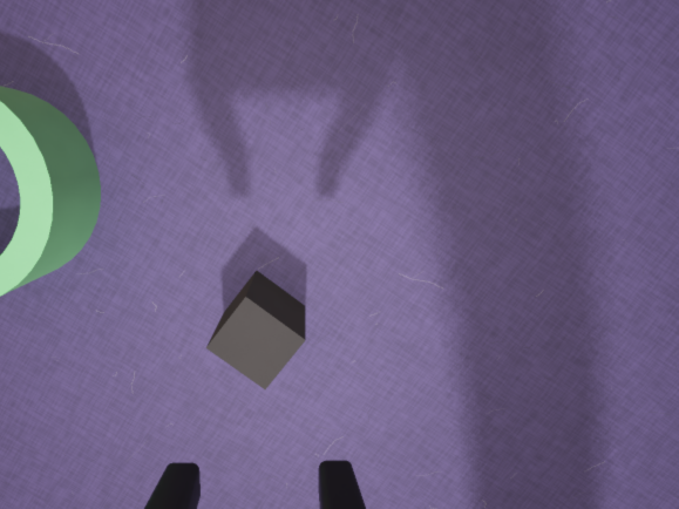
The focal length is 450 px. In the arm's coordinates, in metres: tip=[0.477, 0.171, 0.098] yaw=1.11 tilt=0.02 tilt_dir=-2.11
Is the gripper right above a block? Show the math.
Block: at (259, 330)
Where the gripper would land: (277, 348)
Offset right in the picture: about -0.008 m
Offset up in the picture: about 0.009 m
Picture right, in the arm's axes = (cos(yaw), sin(yaw)) = (cos(1.11), sin(1.11)) = (0.445, 0.896)
Picture up, in the arm's axes = (-sin(yaw), cos(yaw)) = (-0.896, 0.445)
Move = offset right * picture right + offset up * picture up = -0.008 * (0.445, 0.896) + 0.009 * (-0.896, 0.445) = (-0.012, -0.003) m
New position = tip + move = (0.477, 0.171) + (-0.012, -0.003) = (0.465, 0.168) m
Length of the move = sqrt((-0.012)^2 + (-0.003)^2) = 0.012 m
Lined up (within 0.02 m)? 0.012 < 0.02, so yes
